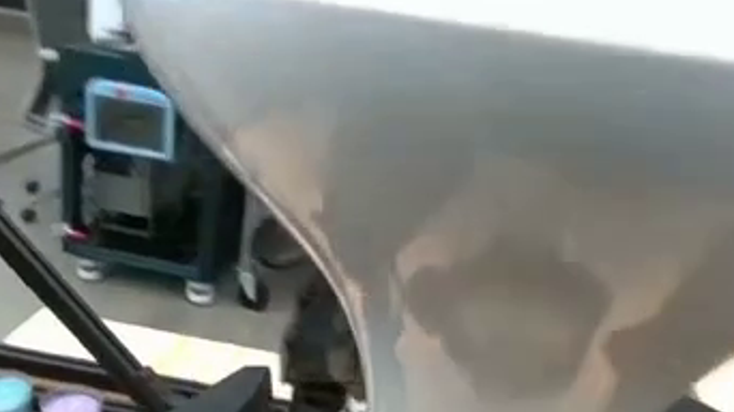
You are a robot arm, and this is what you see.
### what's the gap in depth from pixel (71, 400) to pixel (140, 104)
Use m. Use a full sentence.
From the viewpoint, pixel (140, 104) is farther than pixel (71, 400) by approximately 1.70 m.

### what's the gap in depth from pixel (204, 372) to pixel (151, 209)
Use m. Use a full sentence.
From the viewpoint, pixel (151, 209) is farther than pixel (204, 372) by approximately 1.80 m.

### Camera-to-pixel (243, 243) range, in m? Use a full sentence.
From the viewpoint of this photo, pixel (243, 243) is 2.57 m away.

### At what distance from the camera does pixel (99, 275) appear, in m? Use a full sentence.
The distance from the camera to pixel (99, 275) comes out to 2.52 m.

